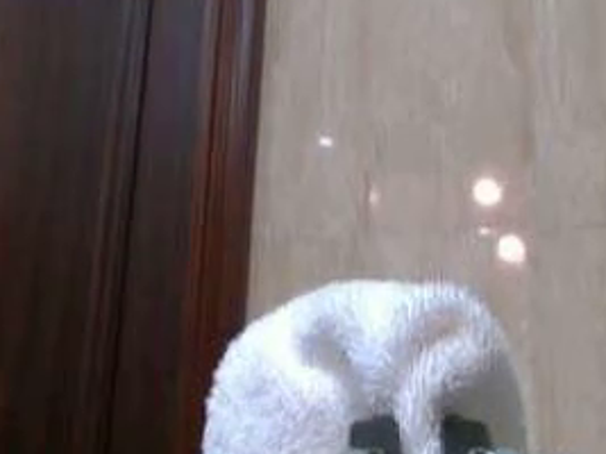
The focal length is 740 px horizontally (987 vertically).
Point 153,241 or point 287,332, which one's closer? -> point 287,332
Point 509,112 or point 128,377, which one's closer? -> point 509,112
Point 121,26 or point 262,232, which one's closer? -> point 262,232
Give me the range from the camera to point 414,246. (in centimeters) A rough figure will do. Leave out the unit. -> 61
Estimate the true distance between point 121,26 and point 287,332. (in centimeters) A rough figure will do. Leave out the unit. -> 70
how far apart point 262,232 and point 153,241
(in centimeters) A rough figure will do. Leave out the unit. -> 19
Determine the distance from point 509,112 to point 128,377. (in centimeters) A rough figure will do. Leave out the unit. -> 44
